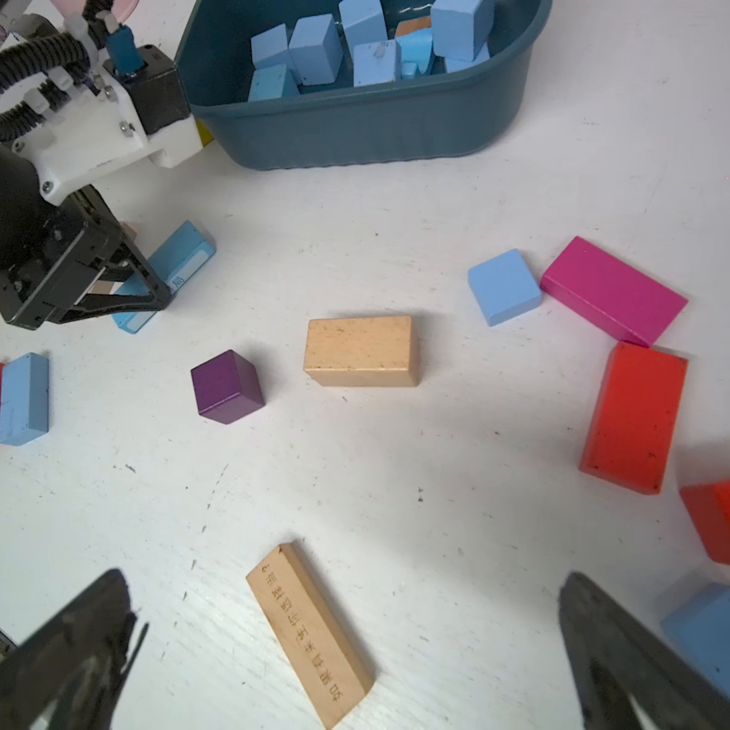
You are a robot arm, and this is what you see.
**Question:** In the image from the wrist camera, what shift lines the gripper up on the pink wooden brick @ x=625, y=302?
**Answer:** Shift it 0.138m right and 0.022m up.

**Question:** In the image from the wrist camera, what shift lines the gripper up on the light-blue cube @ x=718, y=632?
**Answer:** Shift it 0.145m right and 0.071m down.

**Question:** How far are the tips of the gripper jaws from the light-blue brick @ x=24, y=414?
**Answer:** About 0.306m from the light-blue brick @ x=24, y=414.

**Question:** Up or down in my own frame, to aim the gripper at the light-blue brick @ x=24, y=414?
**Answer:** The gripper should go down.

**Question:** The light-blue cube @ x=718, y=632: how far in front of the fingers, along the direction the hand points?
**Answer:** Estimated 0.038m.

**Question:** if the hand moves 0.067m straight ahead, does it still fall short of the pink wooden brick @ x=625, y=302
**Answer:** yes

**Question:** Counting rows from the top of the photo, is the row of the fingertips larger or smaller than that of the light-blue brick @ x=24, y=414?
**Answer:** The row number is larger for the fingertips.

